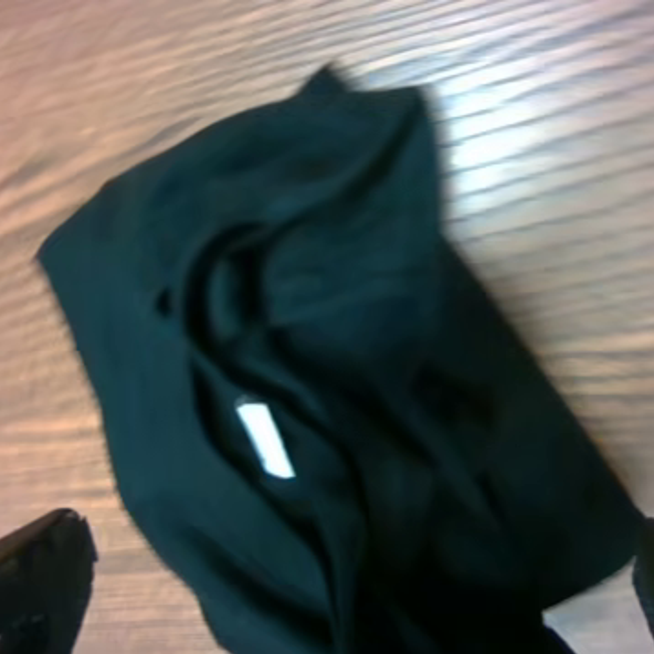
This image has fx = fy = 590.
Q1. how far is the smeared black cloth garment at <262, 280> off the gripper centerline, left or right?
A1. 1.7 inches left.

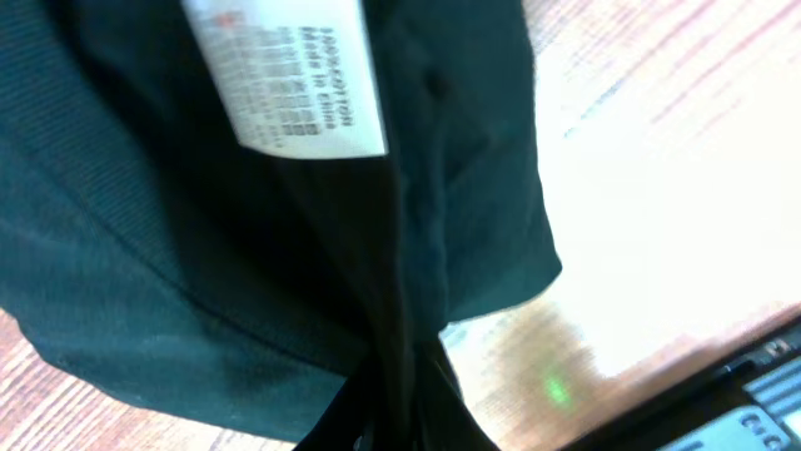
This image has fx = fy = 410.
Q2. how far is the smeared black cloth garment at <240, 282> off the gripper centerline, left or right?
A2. 2.2 inches left.

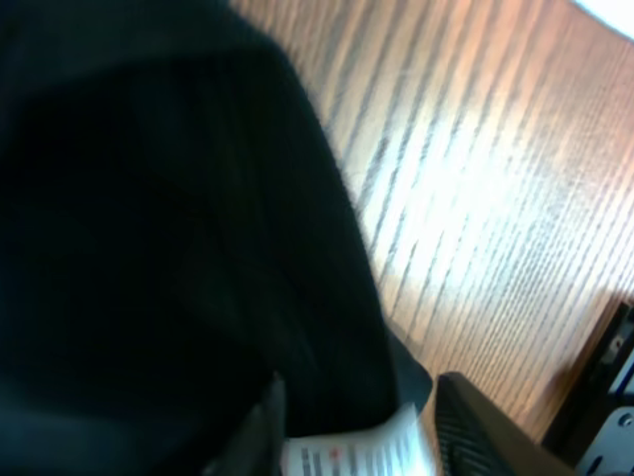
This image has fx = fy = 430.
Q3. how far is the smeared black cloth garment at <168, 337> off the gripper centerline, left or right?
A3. 2.9 inches left.

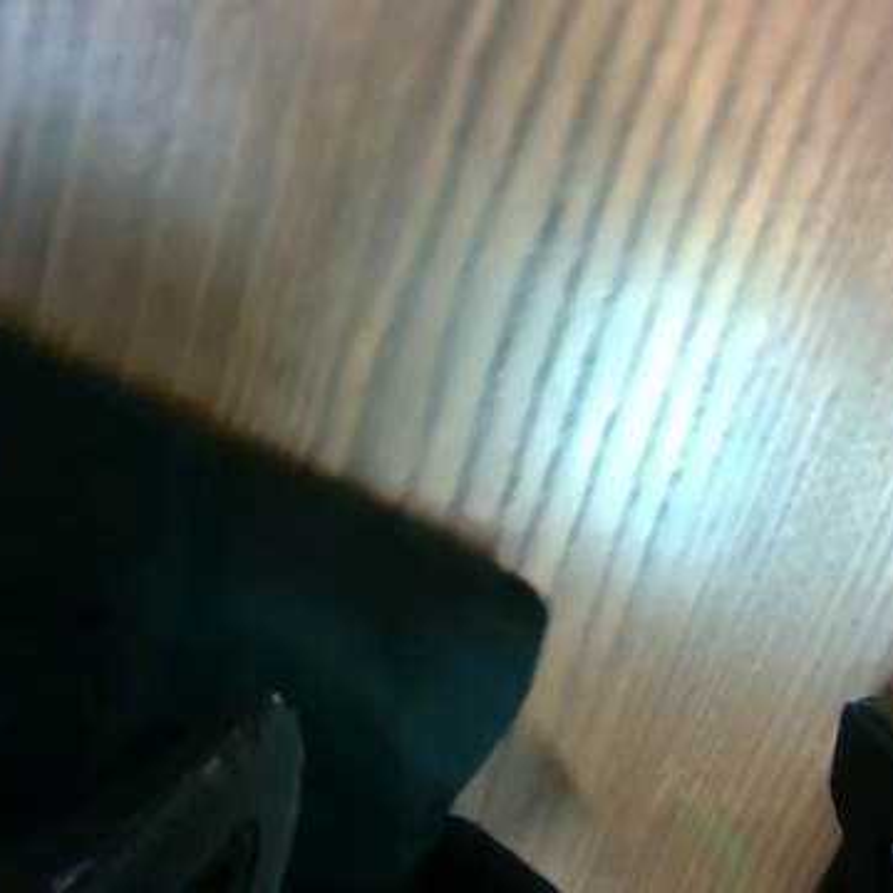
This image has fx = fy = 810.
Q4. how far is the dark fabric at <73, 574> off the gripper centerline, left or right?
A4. 3.6 inches left.

